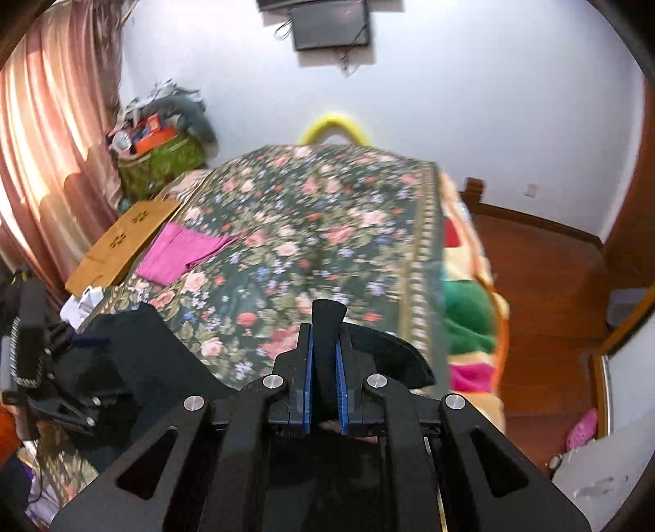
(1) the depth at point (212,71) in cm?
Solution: 112.5
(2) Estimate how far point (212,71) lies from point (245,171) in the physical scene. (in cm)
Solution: 114.7
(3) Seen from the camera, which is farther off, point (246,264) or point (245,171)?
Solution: point (245,171)
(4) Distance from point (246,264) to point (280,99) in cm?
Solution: 129.5
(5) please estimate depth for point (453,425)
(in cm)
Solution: 5.4
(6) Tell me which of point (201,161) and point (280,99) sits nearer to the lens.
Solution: point (280,99)
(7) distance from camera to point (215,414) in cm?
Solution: 6.4
